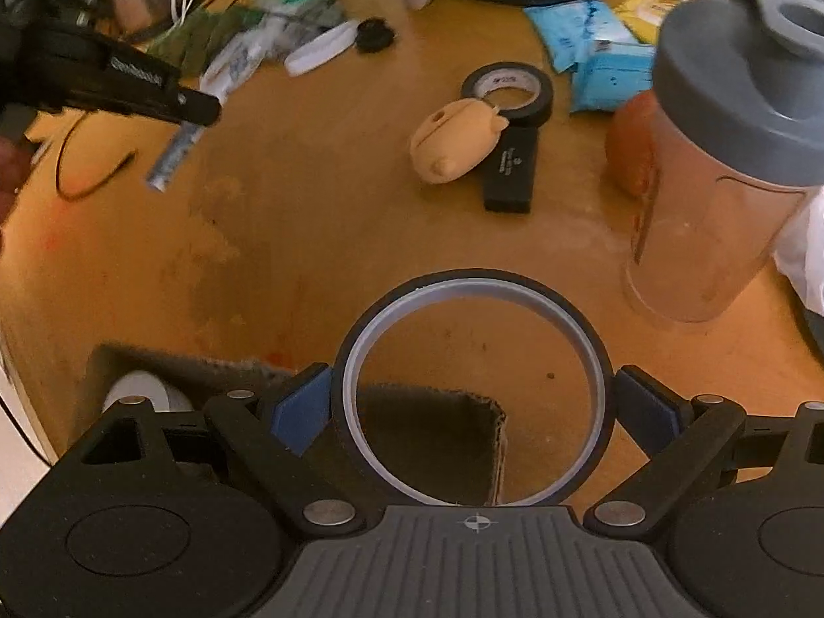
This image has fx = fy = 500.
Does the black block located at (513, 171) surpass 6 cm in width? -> no
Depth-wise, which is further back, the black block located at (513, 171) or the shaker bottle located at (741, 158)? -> the black block
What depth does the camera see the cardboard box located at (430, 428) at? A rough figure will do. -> 24 cm
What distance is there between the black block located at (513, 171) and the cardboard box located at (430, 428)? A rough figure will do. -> 18 cm
